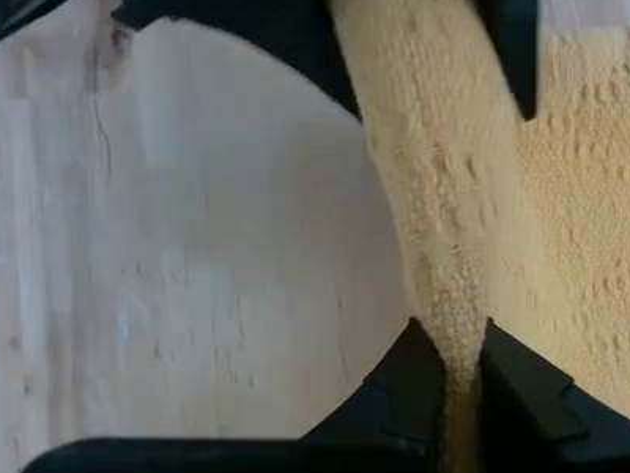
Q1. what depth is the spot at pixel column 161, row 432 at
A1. 170 mm

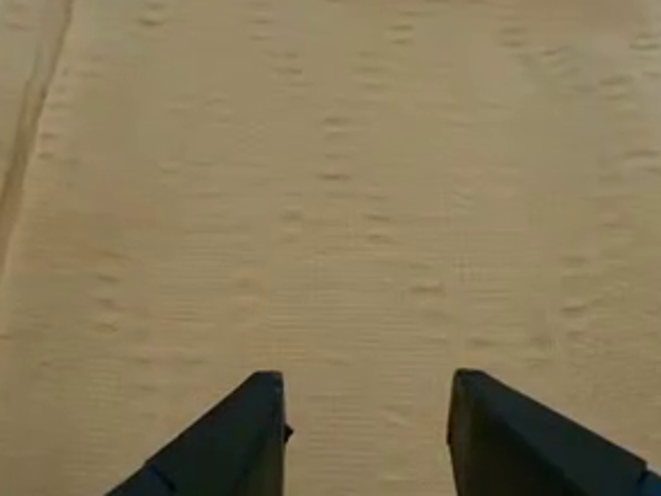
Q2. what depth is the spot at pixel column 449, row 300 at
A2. 173 mm

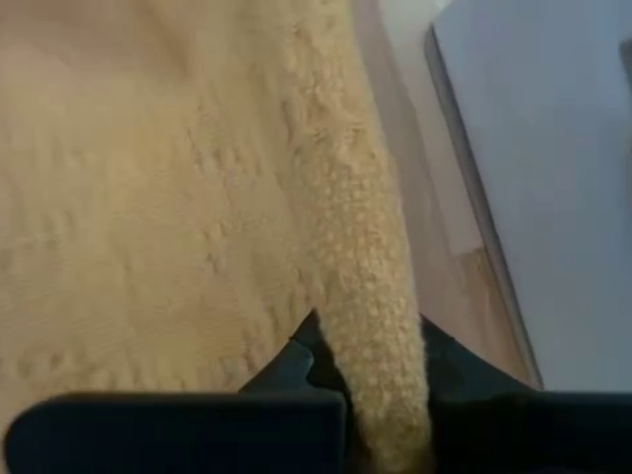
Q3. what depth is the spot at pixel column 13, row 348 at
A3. 118 mm

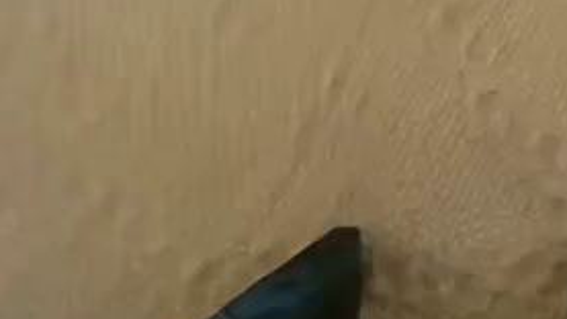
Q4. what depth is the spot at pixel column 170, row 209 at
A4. 119 mm

